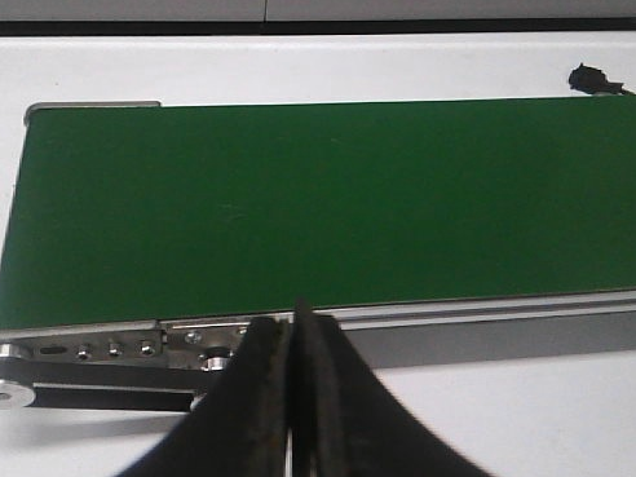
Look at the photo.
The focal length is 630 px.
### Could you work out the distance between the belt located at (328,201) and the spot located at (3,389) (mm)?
about 185 millimeters

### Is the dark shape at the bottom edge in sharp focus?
No, the dark shape at the bottom edge is blurry.

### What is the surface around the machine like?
It is a plain, whitish surface.

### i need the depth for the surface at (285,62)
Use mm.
about 532 millimeters

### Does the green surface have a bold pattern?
No, it is a plain, nearly uniform dark green.

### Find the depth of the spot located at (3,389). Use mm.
about 272 millimeters

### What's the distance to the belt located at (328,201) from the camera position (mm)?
about 354 millimeters

